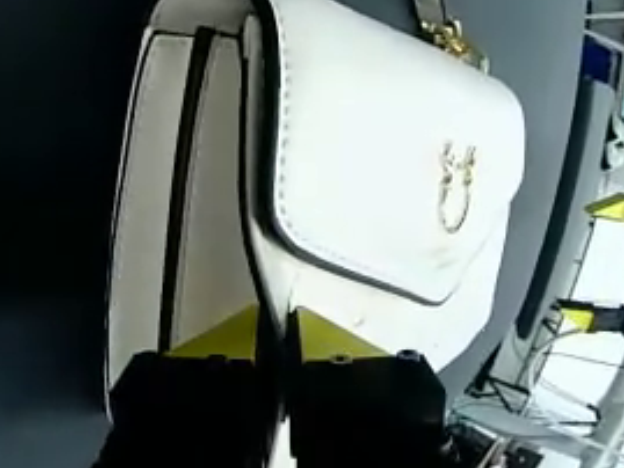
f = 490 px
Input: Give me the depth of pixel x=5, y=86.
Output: 9.3 centimetres.
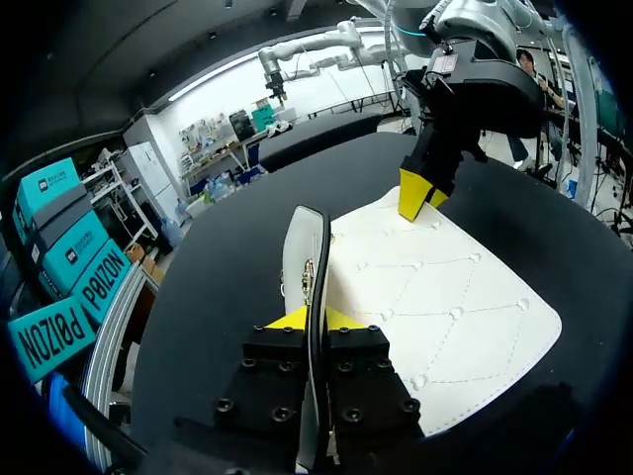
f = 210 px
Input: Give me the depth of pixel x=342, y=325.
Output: 9.6 centimetres.
